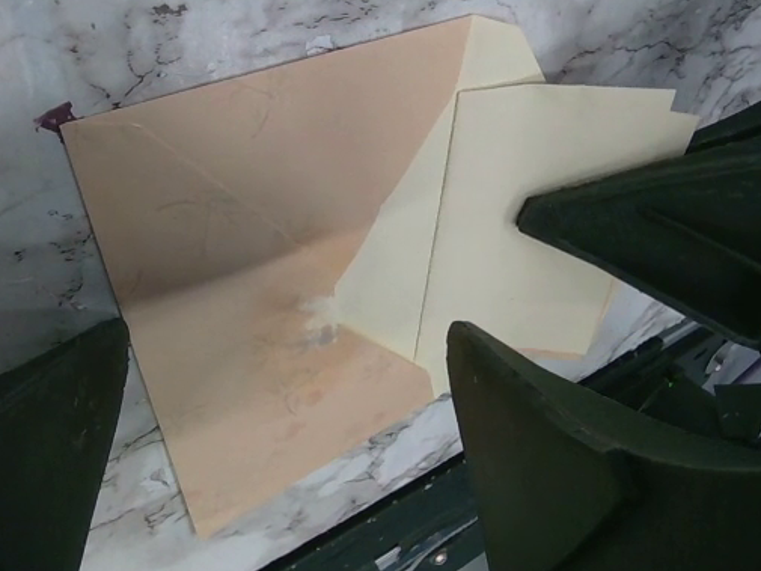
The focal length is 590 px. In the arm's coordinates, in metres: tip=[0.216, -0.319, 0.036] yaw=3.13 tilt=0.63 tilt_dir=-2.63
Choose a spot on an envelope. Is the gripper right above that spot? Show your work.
Envelope: pixel (285, 214)
Where the gripper would land: (241, 286)
Error right in the image ≈ 0.014 m
Error up in the image ≈ 0.019 m
Image right, in the arm's axes = (cos(yaw), sin(yaw)) = (cos(3.13), sin(3.13)) = (-1.000, 0.012)
Image up, in the arm's axes = (-sin(yaw), cos(yaw)) = (-0.012, -1.000)
Move = error right × image right + error up × image up = 0.014 × (-1.000, 0.012) + 0.019 × (-0.012, -1.000) = (-0.014, -0.019) m
New position = tip + move = (0.216, -0.319) + (-0.014, -0.019) = (0.202, -0.338) m
Distance to move = √((-0.014)² + (-0.019)²) = 0.024 m
Lined up (within 0.02 m)? 0.024 ≥ 0.02, so no
